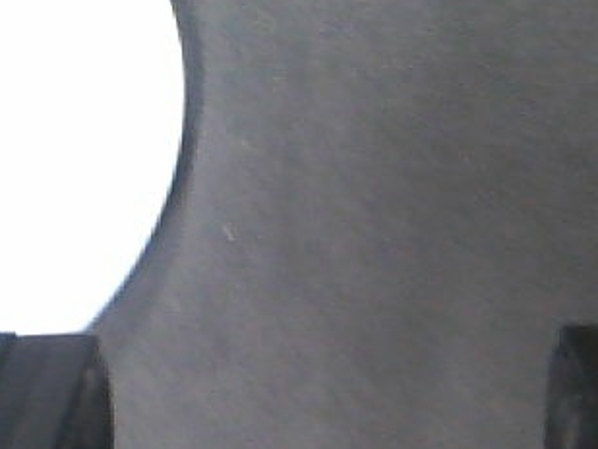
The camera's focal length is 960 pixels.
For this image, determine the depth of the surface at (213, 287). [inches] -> Roughly 11.7 in.
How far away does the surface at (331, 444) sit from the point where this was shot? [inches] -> It's 11.2 in away.
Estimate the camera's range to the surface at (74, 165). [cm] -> That's 29.7 cm.
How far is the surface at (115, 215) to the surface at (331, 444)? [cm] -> Close to 9.2 cm.
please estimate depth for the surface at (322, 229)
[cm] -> Somewhere near 29.5 cm.
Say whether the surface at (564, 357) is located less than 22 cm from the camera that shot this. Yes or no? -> Yes.
